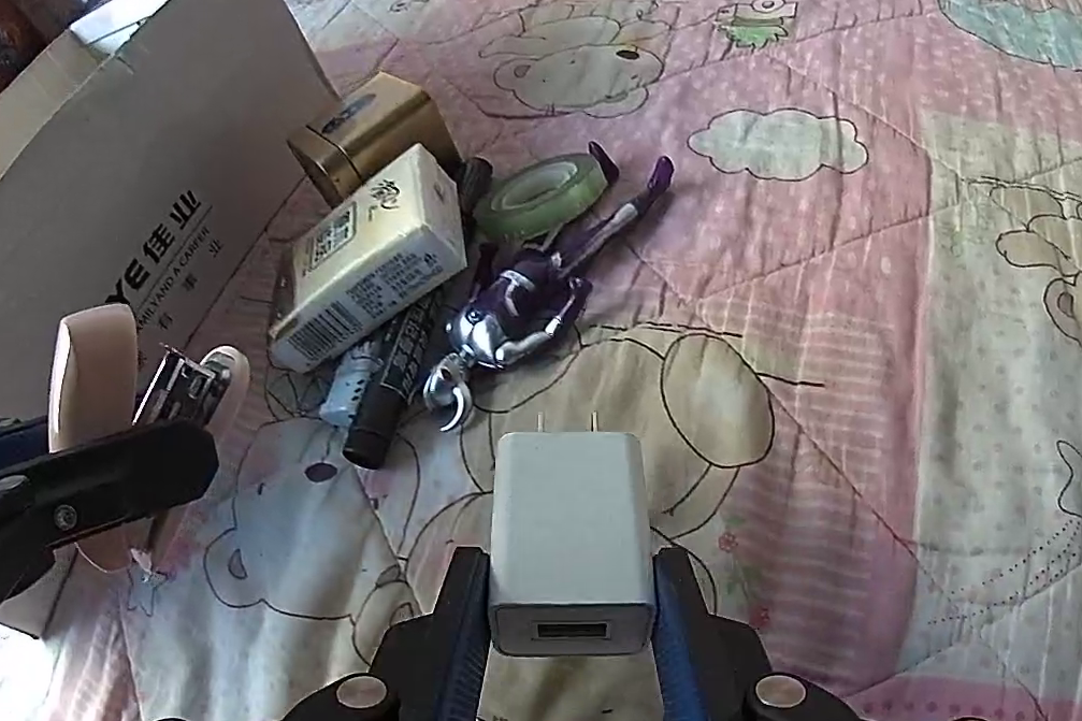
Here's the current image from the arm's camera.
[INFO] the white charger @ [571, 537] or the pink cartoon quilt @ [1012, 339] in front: the white charger
